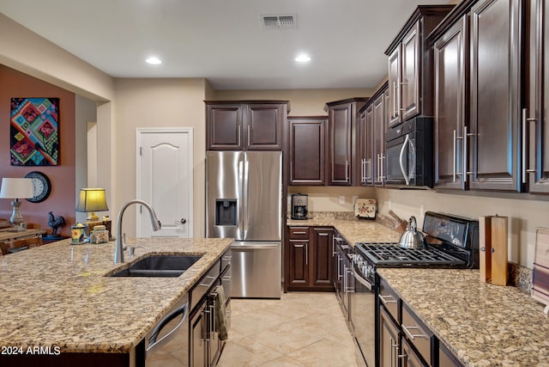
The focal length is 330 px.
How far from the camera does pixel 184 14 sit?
2.65 meters

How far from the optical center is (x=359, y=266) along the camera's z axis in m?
2.43

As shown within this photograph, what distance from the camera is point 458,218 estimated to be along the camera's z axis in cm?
215

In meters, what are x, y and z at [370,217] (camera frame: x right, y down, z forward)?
(1.30, 0.46, 4.45)

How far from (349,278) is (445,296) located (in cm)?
150

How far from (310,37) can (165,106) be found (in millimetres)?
2214

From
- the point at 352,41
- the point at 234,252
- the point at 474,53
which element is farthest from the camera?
the point at 234,252

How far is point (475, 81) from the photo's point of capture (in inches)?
59.5

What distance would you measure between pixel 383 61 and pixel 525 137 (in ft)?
9.16

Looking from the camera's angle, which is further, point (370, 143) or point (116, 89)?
point (116, 89)

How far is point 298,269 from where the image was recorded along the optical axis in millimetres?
4227

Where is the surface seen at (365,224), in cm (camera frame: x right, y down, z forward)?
(112, 51, 401)

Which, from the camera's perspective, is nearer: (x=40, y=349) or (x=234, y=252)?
(x=40, y=349)

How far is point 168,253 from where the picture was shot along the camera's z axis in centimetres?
241

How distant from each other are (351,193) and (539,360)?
3825 millimetres

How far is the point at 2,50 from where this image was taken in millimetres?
2680

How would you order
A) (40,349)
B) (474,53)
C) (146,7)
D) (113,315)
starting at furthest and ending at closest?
(146,7) > (474,53) > (113,315) > (40,349)

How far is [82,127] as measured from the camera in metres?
5.38

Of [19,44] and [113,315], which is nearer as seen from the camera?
[113,315]

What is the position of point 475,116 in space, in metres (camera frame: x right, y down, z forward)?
(0.93, -0.31, 1.51)

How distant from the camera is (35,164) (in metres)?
5.59

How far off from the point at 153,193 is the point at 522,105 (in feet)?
13.2

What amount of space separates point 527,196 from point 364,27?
1953 millimetres
